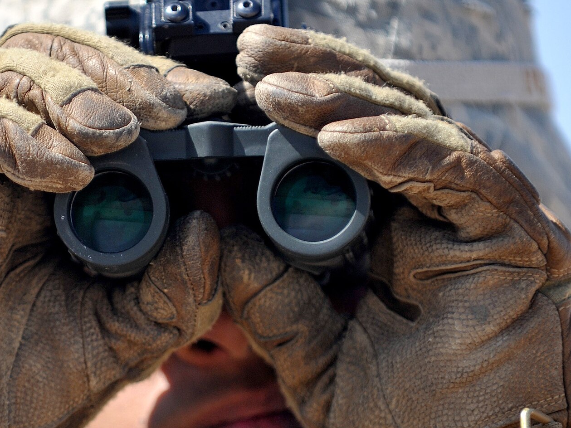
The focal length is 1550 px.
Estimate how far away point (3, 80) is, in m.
0.576
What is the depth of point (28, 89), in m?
0.570
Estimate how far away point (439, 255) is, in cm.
58.5
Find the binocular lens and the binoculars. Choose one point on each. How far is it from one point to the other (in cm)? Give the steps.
Binocular lens: at (314, 201), depth: about 57.0 cm
Binoculars: at (285, 197), depth: about 57.1 cm
Gap across the image: about 1.0 cm
Depth gap = 57.1 - 57.0 = 0.1 cm
Distance = sqrt(gap across the image^2 + depth gap^2) = sqrt(1.0^2 + 0.1^2) = 1.0 cm
